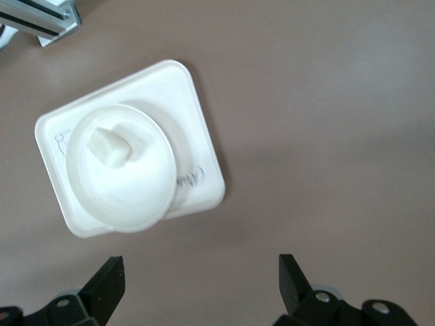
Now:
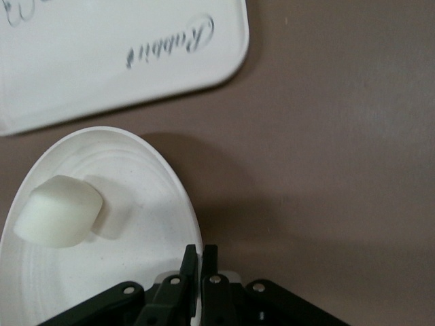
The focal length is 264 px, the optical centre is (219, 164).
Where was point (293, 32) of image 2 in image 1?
[246, 175]
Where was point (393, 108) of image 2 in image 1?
[297, 211]
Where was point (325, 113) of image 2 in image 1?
[268, 215]
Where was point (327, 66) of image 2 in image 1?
[265, 192]
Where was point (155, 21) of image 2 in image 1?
[169, 169]
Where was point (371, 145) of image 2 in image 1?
[291, 228]
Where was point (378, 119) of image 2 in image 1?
[292, 216]
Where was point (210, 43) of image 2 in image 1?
[203, 182]
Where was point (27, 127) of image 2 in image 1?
[100, 229]
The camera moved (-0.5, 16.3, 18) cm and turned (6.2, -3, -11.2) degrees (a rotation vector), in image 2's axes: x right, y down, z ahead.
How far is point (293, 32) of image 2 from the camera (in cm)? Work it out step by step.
Same point in image 1: (246, 175)
Lens distortion: small
Corrected for the turn = (246, 175) rotated by (-6.2, 3, 11.2) degrees = (255, 210)
Shift in y = 210 − 32 = 178 px
Pixels from centre = 210 − 164 = 46 px
Depth = (focal length × move down − pixels from centre × move ahead) / shift = (264 × 16.3 − 46 × 18) / 178 = (4303.2 − 828) / 178 = 3475.2 / 178 = 19.5 cm
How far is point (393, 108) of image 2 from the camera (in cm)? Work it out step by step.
Same point in image 1: (297, 211)
Lens distortion: small
Corrected for the turn = (297, 211) rotated by (-6.2, 3, 11.2) degrees = (301, 259)
Shift in y = 259 − 108 = 151 px
Pixels from centre = 259 − 164 = 95 px
Depth = (focal length × move down − pixels from centre × move ahead) / shift = (264 × 16.3 − 95 × 18) / 151 = (4303.2 − 1710) / 151 = 2593.2 / 151 = 17.2 cm
